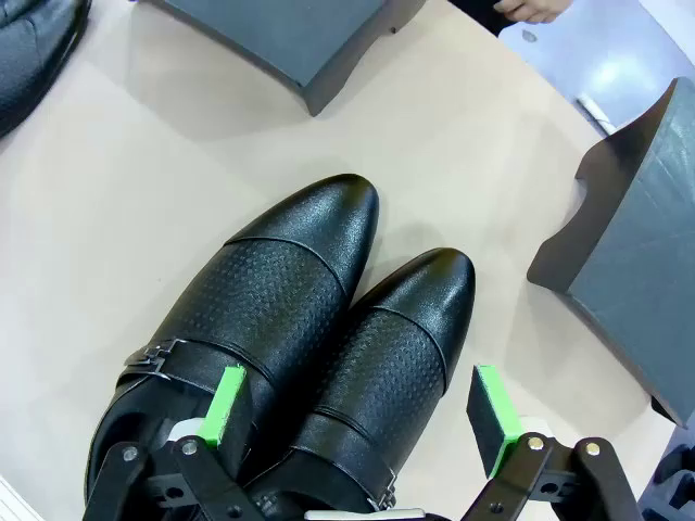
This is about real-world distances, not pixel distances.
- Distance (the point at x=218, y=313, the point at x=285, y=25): 0.179 m.
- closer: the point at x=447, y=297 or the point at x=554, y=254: The point at x=447, y=297.
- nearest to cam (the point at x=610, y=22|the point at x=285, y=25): The point at x=285, y=25.
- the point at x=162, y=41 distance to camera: 0.268 m.
